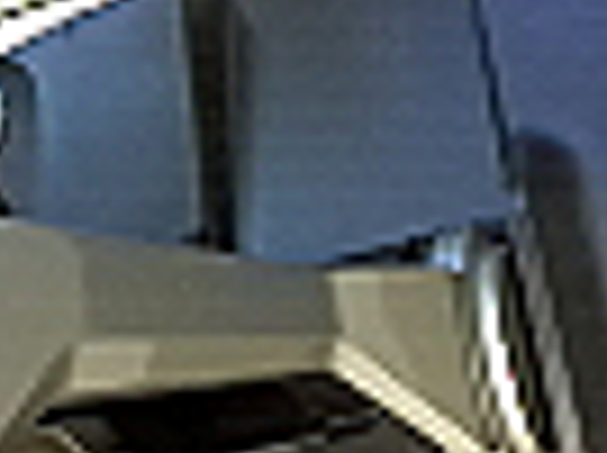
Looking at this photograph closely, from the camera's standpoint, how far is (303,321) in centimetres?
22.7

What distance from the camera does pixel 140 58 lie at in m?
0.551

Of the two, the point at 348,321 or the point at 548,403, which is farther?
the point at 548,403

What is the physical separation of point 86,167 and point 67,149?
0.062 ft

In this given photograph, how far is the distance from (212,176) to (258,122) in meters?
0.044

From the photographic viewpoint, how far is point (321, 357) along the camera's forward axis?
238mm

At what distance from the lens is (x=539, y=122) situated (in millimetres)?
390

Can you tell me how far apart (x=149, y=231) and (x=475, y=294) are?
0.275 m

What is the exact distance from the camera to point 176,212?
1.723ft

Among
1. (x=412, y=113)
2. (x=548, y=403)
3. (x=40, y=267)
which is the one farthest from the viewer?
(x=412, y=113)

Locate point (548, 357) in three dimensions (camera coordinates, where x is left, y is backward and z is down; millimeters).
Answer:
(-105, -339, 56)

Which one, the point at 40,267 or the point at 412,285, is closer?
the point at 40,267

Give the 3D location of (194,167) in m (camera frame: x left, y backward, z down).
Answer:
(0.065, -0.524, -0.035)

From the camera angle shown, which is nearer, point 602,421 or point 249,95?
point 602,421

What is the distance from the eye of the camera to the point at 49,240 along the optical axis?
0.533ft

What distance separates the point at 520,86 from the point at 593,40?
0.131 feet

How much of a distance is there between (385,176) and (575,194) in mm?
117

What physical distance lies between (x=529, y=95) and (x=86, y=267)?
0.284 meters

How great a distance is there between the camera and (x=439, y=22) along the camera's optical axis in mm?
451

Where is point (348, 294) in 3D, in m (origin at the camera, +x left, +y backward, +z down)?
(-0.014, -0.251, 0.021)

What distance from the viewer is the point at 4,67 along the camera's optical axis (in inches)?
23.73

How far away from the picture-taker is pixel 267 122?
514mm

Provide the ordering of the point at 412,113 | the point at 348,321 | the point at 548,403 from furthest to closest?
1. the point at 412,113
2. the point at 548,403
3. the point at 348,321
